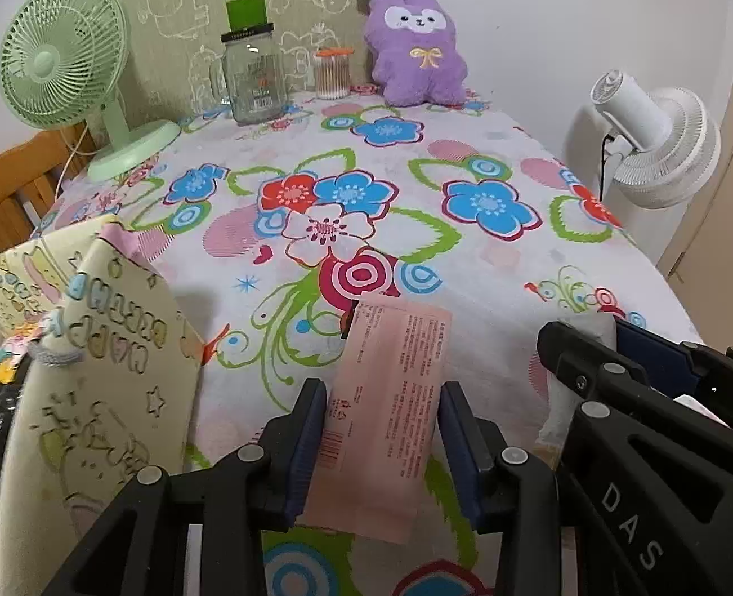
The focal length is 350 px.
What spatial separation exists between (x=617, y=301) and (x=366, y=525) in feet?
0.68

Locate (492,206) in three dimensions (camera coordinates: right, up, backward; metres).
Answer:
(0.101, 0.074, -0.260)

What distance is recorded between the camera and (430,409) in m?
0.12

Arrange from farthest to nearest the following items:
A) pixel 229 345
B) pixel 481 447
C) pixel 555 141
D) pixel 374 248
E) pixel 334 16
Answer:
pixel 555 141, pixel 334 16, pixel 374 248, pixel 229 345, pixel 481 447

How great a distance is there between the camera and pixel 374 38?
400mm

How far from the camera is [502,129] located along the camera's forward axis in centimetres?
37.1

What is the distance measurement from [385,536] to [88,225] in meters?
0.17

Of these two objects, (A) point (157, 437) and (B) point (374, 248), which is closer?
(A) point (157, 437)

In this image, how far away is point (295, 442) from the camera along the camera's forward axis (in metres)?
0.09

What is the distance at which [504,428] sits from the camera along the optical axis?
0.15m

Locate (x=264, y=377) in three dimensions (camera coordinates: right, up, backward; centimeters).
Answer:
(-5.4, -4.1, -17.4)

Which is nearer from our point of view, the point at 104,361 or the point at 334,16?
the point at 104,361

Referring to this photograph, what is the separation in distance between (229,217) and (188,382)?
161 mm

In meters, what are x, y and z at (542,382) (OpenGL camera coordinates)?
(0.092, -0.044, -0.160)

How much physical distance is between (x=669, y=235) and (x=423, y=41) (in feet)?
3.69

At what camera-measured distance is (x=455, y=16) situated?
0.44 m

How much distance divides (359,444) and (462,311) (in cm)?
11.0

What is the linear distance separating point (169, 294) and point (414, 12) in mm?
499

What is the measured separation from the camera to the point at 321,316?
7.77 inches

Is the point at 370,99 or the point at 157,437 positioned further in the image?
the point at 370,99

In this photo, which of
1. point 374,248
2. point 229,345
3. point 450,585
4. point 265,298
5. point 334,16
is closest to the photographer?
point 450,585

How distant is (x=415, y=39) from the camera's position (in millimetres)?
377

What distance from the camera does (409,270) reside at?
215 millimetres
